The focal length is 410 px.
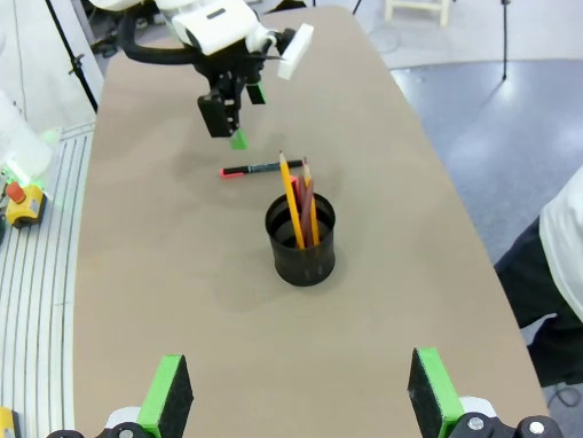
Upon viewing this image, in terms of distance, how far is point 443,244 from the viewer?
21.90 inches

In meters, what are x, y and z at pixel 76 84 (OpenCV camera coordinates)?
(-1.124, -0.719, 1.908)

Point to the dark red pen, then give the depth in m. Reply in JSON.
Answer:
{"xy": [306, 204], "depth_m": 0.488}

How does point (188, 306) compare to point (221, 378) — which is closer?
point (221, 378)

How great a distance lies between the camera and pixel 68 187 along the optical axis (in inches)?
34.41

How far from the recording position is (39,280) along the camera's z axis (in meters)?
0.741

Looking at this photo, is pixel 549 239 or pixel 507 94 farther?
pixel 507 94

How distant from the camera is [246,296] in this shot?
54.1cm

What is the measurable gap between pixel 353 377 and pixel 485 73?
2386mm

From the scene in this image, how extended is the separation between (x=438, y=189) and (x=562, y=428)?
1.210 m

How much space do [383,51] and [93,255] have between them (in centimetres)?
233.1

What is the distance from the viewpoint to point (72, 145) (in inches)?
37.78

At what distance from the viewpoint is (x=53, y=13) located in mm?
969

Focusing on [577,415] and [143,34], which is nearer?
[577,415]

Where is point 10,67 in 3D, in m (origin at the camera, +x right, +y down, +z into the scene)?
(-1.256, -0.703, 1.485)

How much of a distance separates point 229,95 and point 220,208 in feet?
0.622

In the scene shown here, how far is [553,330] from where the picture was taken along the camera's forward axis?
708 millimetres

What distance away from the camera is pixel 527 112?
81.24 inches
